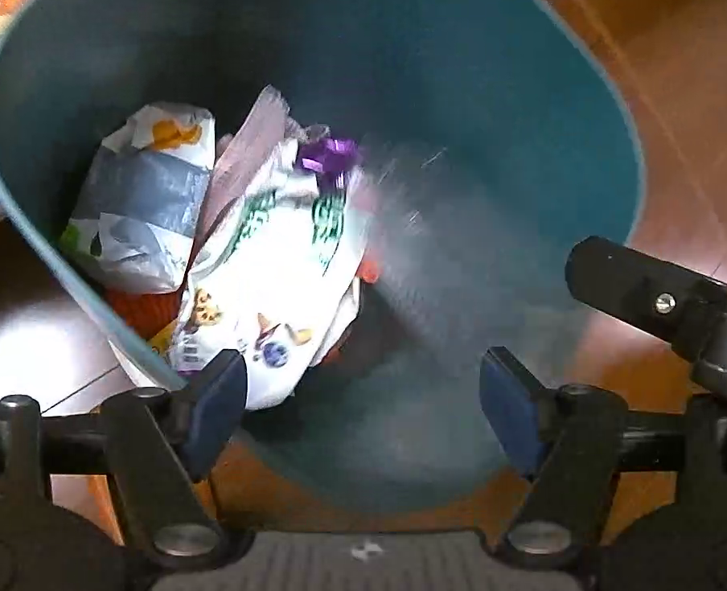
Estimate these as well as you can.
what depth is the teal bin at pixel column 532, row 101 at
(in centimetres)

around 29.0 centimetres

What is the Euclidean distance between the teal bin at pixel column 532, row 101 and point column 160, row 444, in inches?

around 10.5 inches

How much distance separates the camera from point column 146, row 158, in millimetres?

around 327 millimetres

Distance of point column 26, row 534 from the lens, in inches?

around 2.3 inches

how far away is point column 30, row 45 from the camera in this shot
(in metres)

around 0.166 metres

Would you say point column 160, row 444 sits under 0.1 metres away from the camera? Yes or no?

yes

